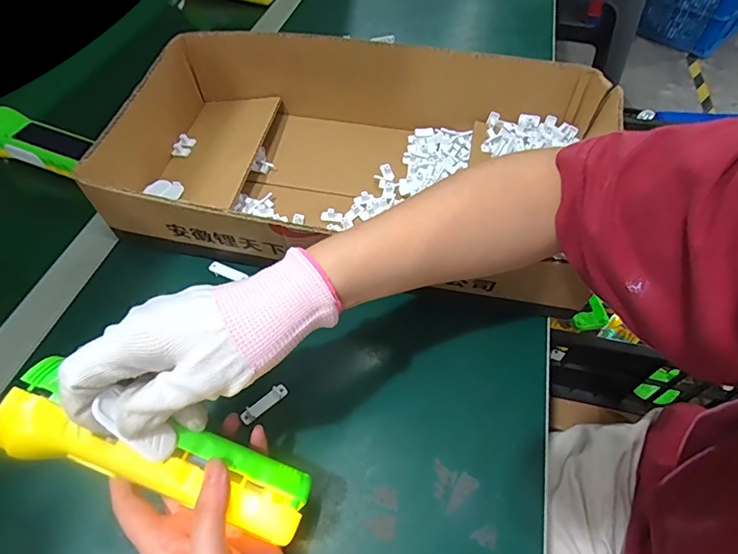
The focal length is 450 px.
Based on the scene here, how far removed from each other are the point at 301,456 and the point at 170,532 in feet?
0.312

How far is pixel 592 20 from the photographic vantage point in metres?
2.253

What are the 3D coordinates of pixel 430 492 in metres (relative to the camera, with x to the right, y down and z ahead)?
(0.041, 0.143, 0.298)

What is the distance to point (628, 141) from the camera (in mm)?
241

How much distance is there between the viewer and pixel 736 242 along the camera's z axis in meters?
0.185

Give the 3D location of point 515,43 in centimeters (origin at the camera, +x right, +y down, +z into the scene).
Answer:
(22.5, -35.8, 68.7)

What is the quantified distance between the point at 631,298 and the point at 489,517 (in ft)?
0.533

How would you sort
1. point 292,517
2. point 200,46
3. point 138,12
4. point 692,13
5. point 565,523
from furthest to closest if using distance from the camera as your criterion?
1. point 692,13
2. point 138,12
3. point 200,46
4. point 565,523
5. point 292,517

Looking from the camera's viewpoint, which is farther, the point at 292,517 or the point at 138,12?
the point at 138,12

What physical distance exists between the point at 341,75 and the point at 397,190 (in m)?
0.133

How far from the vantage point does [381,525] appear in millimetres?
286

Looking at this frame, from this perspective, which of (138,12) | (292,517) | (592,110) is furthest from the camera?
(138,12)

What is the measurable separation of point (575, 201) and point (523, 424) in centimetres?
16.7

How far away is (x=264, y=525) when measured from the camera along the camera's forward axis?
0.236 meters

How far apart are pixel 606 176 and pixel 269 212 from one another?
30.0cm

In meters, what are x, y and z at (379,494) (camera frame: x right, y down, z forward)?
(0.007, 0.144, 0.296)

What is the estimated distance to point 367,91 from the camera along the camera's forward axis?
46.3cm

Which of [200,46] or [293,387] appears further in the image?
[200,46]

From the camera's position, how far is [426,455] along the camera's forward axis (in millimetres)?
313

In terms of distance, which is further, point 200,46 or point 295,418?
point 200,46

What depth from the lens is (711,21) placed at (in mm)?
2040

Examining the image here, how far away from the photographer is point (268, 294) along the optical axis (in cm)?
21.9

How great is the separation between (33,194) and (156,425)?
0.443 meters
